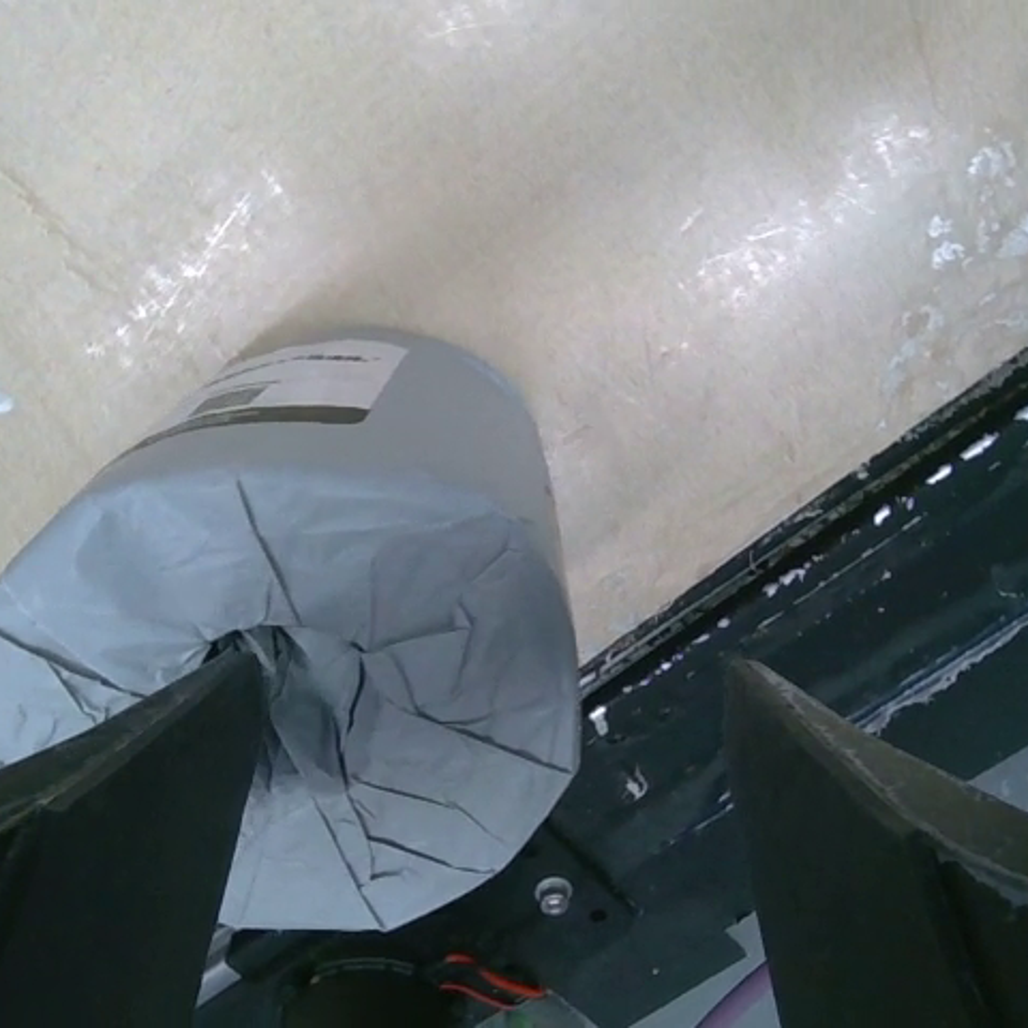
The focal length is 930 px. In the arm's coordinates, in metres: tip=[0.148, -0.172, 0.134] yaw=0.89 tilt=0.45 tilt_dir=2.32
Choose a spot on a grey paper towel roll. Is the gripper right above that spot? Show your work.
Grey paper towel roll: at (320, 525)
Going straight down, the gripper lands at: (489, 638)
Gap right in the image ≈ -0.027 m
Gap up in the image ≈ 0.021 m
Image right, in the arm's axes = (cos(yaw), sin(yaw)) = (cos(0.89), sin(0.89)) = (0.629, 0.777)
Image up, in the arm's axes = (-sin(yaw), cos(yaw)) = (-0.777, 0.629)
Move = gap right × image right + gap up × image up = -0.027 × (0.629, 0.777) + 0.021 × (-0.777, 0.629) = (-0.033, -0.008) m
Goal = tip + move = (0.148, -0.172) + (-0.033, -0.008) = (0.115, -0.180) m
Length of the move = √((-0.033)² + (-0.008)²) = 0.034 m
Lined up (within 0.02 m)? 0.034 ≥ 0.02, so no
